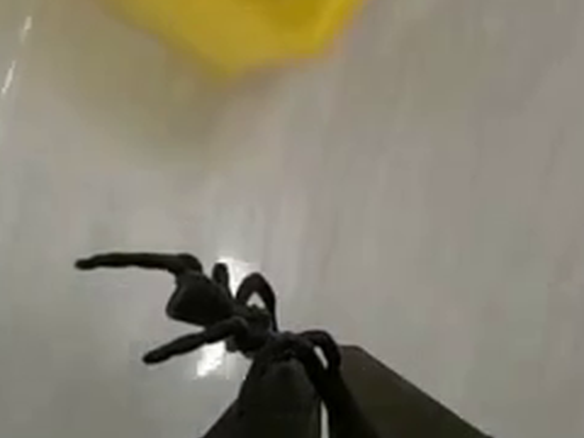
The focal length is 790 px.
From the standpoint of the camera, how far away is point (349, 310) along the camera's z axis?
198mm

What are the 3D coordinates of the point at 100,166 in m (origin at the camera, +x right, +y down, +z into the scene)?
(-0.046, -0.012, 0.186)

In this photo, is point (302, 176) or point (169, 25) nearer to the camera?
point (169, 25)

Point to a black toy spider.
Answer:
(198, 305)

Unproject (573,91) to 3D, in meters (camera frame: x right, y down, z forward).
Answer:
(0.079, -0.036, 0.228)

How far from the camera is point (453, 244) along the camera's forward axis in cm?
21.0

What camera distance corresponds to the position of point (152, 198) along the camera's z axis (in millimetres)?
189

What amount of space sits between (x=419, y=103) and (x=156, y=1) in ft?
0.26

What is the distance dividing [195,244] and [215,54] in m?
0.04

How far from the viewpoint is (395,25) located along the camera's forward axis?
215 mm

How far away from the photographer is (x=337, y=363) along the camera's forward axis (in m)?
0.10

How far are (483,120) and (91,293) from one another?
114 millimetres

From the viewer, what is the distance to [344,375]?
0.308ft

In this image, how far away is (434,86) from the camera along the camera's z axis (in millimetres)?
215

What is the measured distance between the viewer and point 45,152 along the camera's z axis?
7.21 inches

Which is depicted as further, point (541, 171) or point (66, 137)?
point (541, 171)

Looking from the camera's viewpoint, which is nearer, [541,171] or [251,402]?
[251,402]

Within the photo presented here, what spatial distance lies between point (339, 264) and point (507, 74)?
0.07 metres
